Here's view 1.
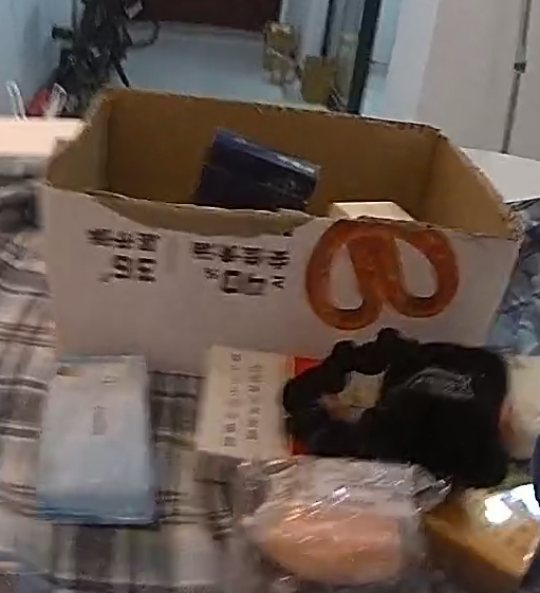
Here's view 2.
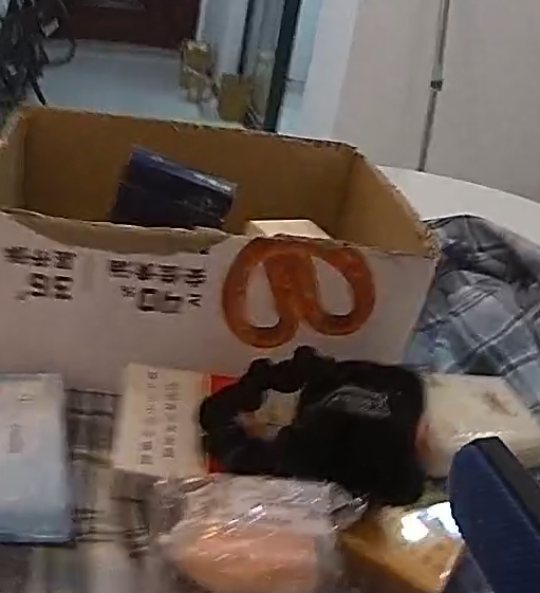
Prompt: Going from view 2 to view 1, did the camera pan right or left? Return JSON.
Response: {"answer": "left"}

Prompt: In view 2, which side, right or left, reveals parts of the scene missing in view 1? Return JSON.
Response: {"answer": "right"}

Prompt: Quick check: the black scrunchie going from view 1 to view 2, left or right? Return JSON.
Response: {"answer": "left"}

